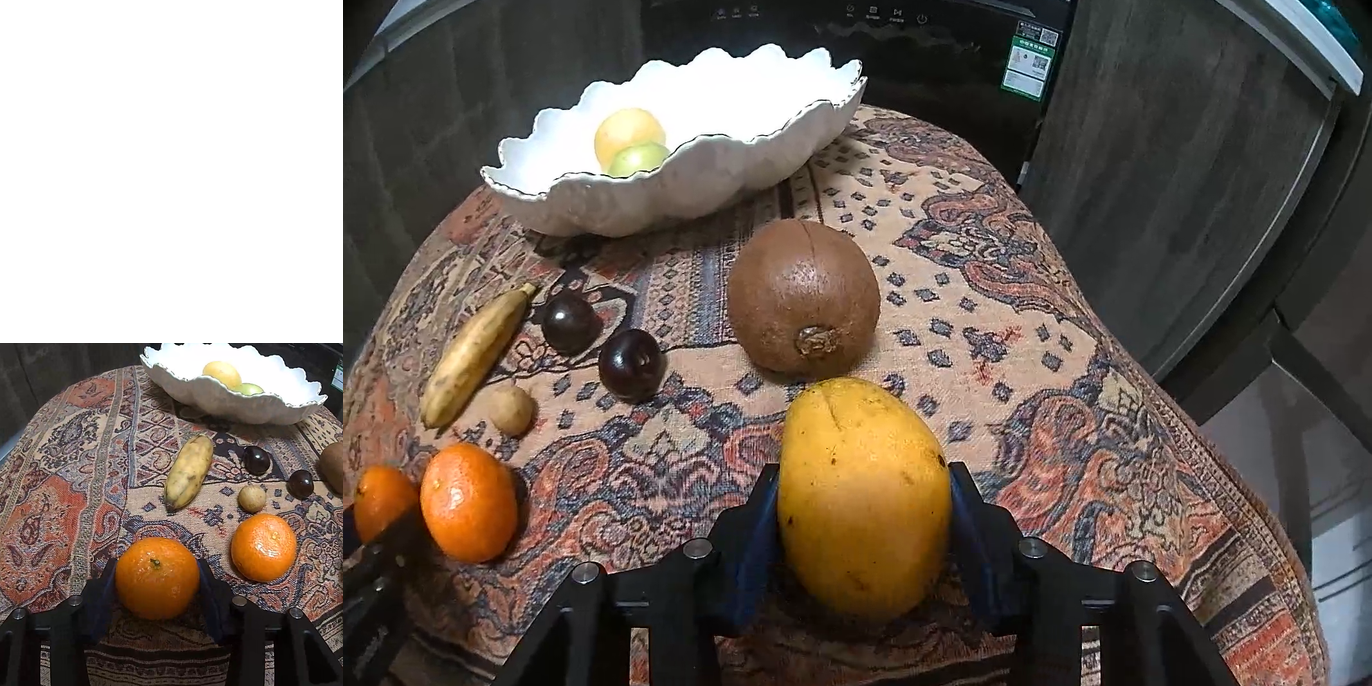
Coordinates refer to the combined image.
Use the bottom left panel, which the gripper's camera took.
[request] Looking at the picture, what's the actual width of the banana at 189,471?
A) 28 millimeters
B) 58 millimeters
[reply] A) 28 millimeters
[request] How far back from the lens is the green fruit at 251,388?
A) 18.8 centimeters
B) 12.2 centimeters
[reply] A) 18.8 centimeters
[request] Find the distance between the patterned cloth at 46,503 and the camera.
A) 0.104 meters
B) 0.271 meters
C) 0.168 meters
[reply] C) 0.168 meters
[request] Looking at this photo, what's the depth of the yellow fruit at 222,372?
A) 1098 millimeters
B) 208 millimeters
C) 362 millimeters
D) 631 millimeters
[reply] B) 208 millimeters
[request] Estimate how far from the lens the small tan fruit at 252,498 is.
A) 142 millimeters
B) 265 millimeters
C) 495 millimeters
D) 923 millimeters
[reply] A) 142 millimeters
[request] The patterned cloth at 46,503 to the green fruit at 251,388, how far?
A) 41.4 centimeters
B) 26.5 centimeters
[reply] B) 26.5 centimeters
